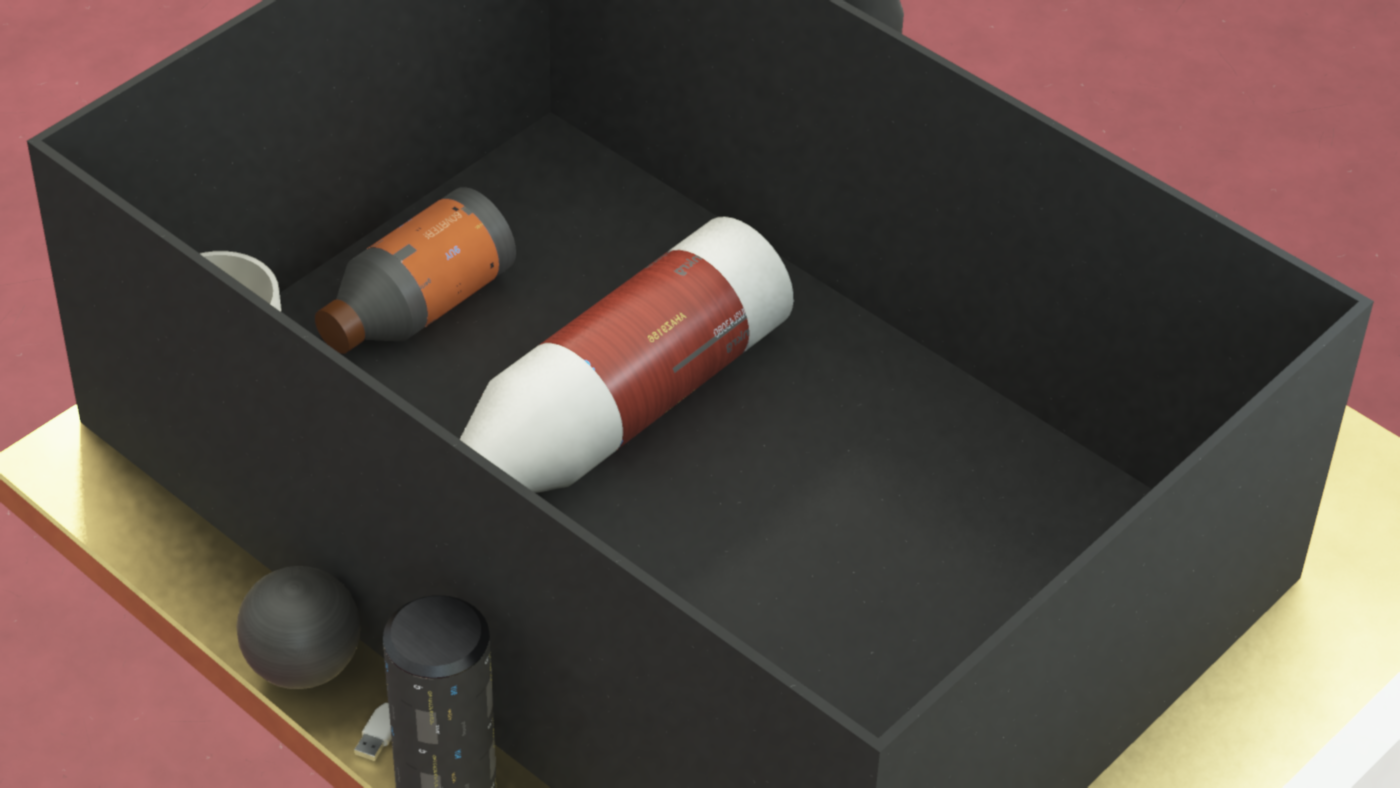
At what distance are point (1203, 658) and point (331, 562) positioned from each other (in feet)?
1.58

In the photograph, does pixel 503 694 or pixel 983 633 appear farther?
pixel 983 633

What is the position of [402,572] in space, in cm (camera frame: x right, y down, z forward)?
(-15.7, 9.4, 152.6)

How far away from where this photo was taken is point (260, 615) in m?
1.54

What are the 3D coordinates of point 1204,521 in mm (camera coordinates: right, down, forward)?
(256, 65, 1471)

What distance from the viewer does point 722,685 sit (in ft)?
4.44

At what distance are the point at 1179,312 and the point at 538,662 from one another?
412 millimetres

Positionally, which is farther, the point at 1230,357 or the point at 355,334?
the point at 355,334

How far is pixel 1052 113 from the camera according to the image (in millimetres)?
2912

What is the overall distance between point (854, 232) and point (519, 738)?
0.41 meters

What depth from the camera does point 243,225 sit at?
5.690ft

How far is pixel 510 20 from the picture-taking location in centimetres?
183.6

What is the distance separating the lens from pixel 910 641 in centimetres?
161.3

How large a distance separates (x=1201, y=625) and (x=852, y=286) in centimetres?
35.2

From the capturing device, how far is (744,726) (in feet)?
4.46

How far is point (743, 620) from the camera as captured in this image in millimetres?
1621

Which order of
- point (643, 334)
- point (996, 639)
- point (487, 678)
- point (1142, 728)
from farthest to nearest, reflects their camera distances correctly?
point (643, 334), point (1142, 728), point (487, 678), point (996, 639)
